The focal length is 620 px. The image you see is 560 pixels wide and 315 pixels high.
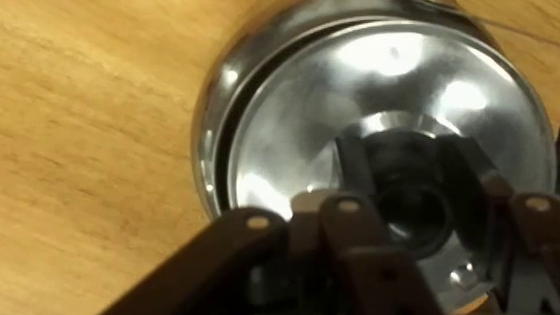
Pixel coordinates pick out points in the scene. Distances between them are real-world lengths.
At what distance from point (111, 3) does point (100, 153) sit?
6.3 centimetres

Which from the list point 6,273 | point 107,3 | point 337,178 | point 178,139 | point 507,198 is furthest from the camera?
point 6,273

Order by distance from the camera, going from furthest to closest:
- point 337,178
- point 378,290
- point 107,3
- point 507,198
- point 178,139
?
1. point 178,139
2. point 107,3
3. point 337,178
4. point 507,198
5. point 378,290

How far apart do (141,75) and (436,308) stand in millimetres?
184

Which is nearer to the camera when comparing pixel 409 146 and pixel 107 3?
pixel 409 146

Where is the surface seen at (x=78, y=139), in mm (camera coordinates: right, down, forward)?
(-83, -8, 259)

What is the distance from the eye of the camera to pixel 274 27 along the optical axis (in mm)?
179

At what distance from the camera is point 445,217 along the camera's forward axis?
158 mm

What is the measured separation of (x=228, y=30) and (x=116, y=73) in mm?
48

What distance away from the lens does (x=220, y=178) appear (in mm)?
183

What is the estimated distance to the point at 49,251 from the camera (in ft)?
0.916

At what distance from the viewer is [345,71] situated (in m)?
0.169

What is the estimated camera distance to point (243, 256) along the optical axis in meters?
0.110

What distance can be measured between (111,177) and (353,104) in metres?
0.133

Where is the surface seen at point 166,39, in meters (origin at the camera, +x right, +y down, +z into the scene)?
(-0.045, -0.047, 0.243)

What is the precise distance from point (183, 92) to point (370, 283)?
17.0cm

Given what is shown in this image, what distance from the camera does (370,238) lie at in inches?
4.46

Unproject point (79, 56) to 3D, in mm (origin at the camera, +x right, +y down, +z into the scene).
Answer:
(-79, -40, 245)

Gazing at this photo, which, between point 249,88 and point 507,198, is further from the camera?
point 249,88

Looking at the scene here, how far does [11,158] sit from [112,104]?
49 millimetres

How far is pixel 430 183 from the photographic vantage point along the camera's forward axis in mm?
157

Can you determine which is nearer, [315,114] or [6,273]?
[315,114]

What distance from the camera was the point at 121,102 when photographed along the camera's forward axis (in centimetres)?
25.3
